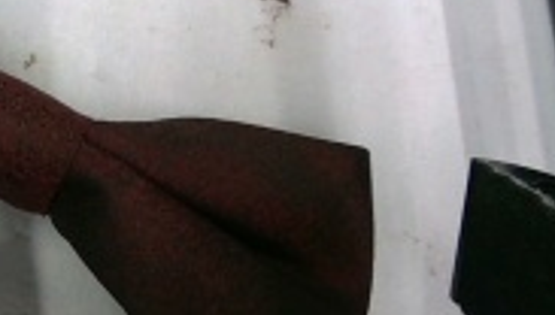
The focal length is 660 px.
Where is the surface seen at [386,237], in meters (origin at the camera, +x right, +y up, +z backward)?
(0.020, -0.015, -0.132)

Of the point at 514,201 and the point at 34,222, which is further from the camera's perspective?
the point at 34,222

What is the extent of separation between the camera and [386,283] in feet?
0.428

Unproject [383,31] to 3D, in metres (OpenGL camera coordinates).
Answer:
(0.020, 0.025, -0.141)

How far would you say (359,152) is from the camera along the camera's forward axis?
0.123 meters

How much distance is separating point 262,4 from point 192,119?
0.038 m

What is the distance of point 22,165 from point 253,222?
0.120 ft

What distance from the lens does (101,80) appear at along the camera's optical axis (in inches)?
4.70

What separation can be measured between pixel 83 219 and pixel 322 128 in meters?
0.053

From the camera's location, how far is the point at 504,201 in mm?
87

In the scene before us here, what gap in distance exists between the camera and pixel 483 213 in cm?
9.2

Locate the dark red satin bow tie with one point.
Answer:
(7, 137)

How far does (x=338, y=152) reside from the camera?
0.120m

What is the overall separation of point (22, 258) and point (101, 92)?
0.034 m

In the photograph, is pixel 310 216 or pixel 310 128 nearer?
pixel 310 216

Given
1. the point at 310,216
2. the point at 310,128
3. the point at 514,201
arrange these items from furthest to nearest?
the point at 310,128 → the point at 310,216 → the point at 514,201

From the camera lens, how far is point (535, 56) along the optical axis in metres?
0.151

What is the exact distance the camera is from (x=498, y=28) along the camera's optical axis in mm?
149
